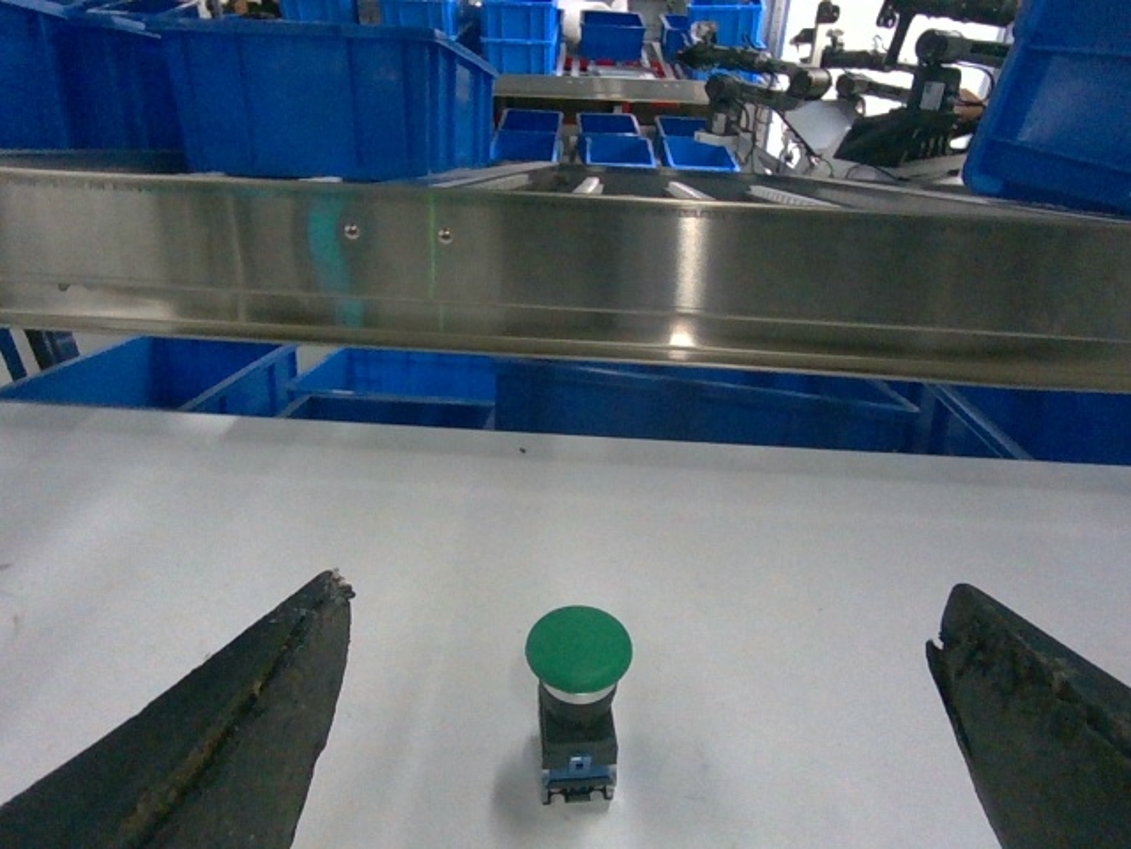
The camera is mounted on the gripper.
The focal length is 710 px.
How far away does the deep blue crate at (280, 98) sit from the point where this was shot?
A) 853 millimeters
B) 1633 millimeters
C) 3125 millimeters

A)

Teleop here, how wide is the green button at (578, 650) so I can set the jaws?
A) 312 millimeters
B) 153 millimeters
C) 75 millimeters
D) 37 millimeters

D)

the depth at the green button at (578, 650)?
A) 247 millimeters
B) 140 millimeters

A)

